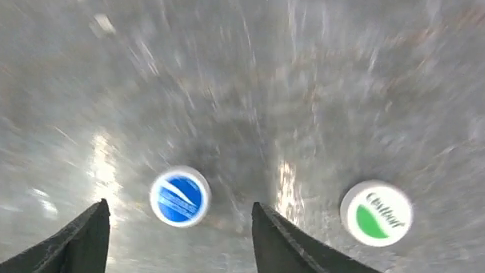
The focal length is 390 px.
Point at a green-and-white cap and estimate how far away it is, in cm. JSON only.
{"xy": [376, 212], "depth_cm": 19.5}
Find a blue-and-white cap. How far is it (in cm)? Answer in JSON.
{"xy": [180, 197], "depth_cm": 20.2}
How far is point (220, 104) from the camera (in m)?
0.210
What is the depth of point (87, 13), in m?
0.214
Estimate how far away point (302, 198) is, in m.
0.210
